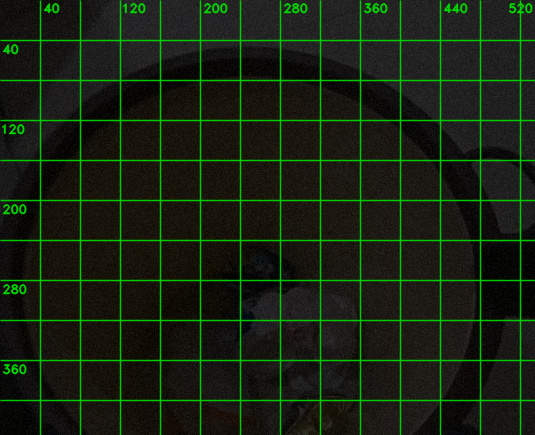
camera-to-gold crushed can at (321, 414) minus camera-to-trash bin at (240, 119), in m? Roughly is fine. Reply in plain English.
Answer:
From the camera, the gold crushed can at (321, 414) is more distant than the trash bin at (240, 119) by 0.09 m.
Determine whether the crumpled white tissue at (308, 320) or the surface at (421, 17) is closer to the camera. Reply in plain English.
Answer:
From the camera's viewpoint, the closer of the crumpled white tissue at (308, 320) and the surface at (421, 17) is the crumpled white tissue at (308, 320).
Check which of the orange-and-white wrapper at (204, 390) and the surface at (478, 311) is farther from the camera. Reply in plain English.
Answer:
As for the orange-and-white wrapper at (204, 390) and the surface at (478, 311), the farther away is the orange-and-white wrapper at (204, 390).
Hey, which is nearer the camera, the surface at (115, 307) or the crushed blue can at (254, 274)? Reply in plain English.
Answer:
Between the surface at (115, 307) and the crushed blue can at (254, 274), the one closer to the camera is the surface at (115, 307).
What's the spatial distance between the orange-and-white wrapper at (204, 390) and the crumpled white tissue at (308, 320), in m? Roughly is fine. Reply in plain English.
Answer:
The real-world distance between the orange-and-white wrapper at (204, 390) and the crumpled white tissue at (308, 320) is approximately 0.11 m.
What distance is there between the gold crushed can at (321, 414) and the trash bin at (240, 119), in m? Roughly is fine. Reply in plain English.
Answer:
The gold crushed can at (321, 414) and the trash bin at (240, 119) are 0.25 m apart.
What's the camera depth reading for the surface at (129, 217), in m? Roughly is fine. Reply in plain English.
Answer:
The distance between the lens and the surface at (129, 217) is 0.37 m.
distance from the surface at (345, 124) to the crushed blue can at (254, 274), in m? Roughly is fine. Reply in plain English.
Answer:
Measured point to point, the surface at (345, 124) and the crushed blue can at (254, 274) are 0.18 m apart.
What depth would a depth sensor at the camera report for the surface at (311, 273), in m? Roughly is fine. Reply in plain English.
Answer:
From where the picture was taken, the surface at (311, 273) is about 0.50 m away.
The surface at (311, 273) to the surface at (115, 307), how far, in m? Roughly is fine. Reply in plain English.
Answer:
The actual distance between the surface at (311, 273) and the surface at (115, 307) is close to 0.17 m.
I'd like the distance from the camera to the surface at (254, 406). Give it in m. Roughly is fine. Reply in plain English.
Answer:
The camera's distance to the surface at (254, 406) comes out to 0.46 m.
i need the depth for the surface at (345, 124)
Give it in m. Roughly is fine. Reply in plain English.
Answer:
The surface at (345, 124) is at a depth of 0.34 m.
